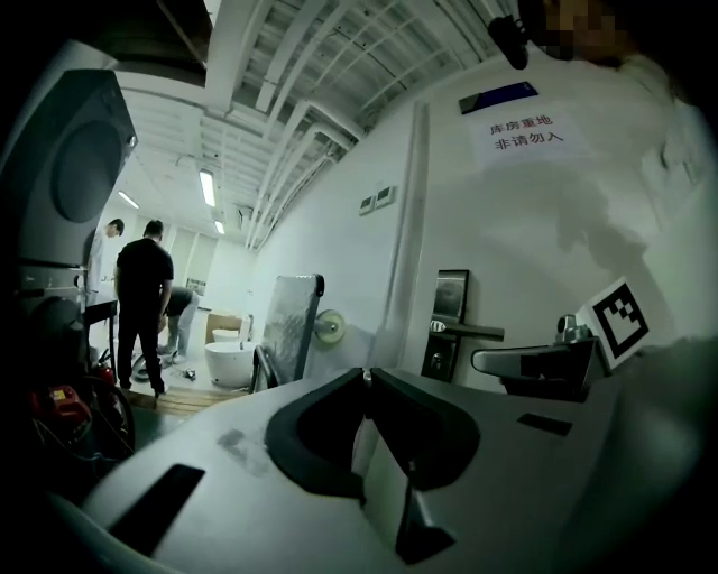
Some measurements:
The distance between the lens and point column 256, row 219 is 2.924 metres.
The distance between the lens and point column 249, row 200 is 2.639 metres.
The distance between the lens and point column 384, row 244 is 0.596 metres.
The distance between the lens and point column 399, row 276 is 0.479 metres.
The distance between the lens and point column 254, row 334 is 2.500 metres.
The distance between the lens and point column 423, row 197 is 0.479 metres.
